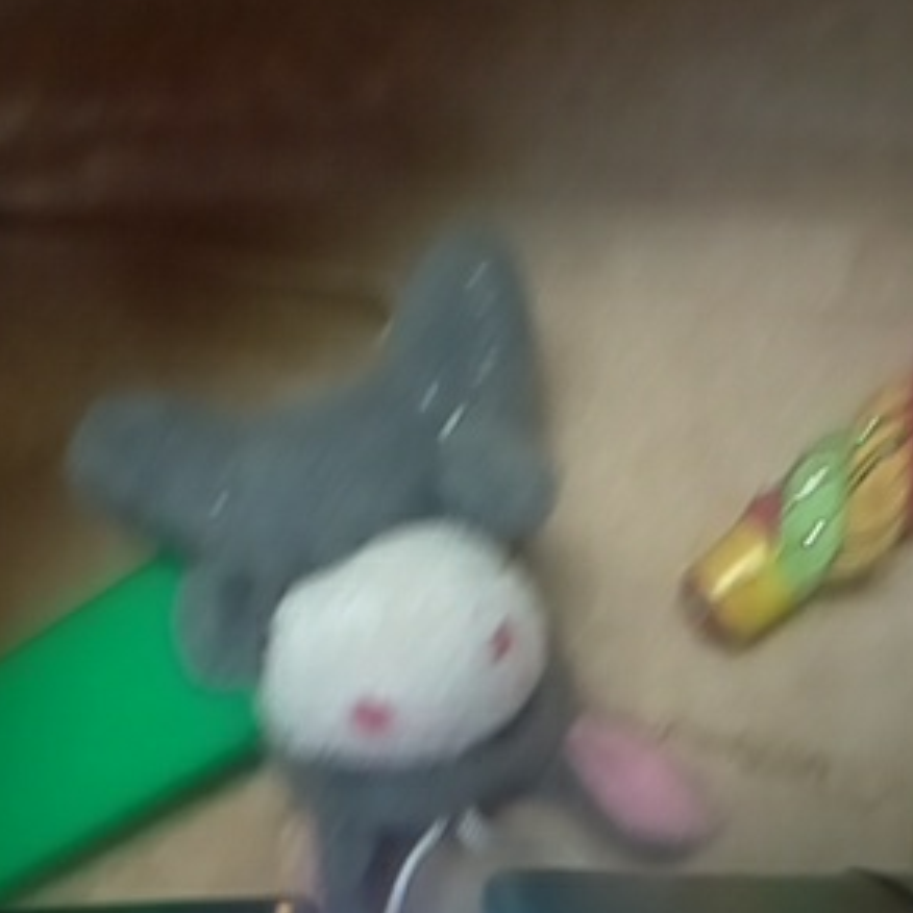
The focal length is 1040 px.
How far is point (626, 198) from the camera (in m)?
0.142
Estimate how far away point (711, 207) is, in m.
0.139
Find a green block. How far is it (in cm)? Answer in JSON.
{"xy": [76, 736], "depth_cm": 15.4}
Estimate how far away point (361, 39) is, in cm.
13.7
